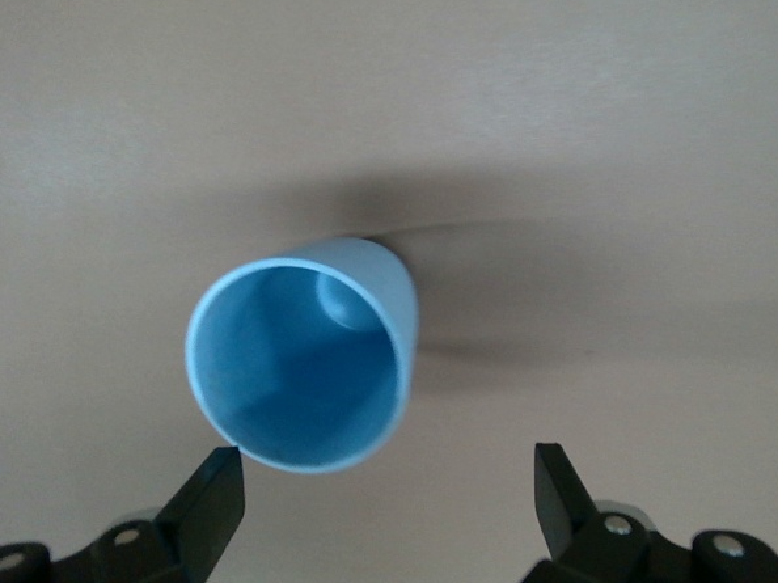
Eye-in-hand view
[request] gripper to the light-blue cup seen at <301, 339> move?? left right up down fwd back
[reply] 51mm to the left, then 12mm up, then 101mm forward.
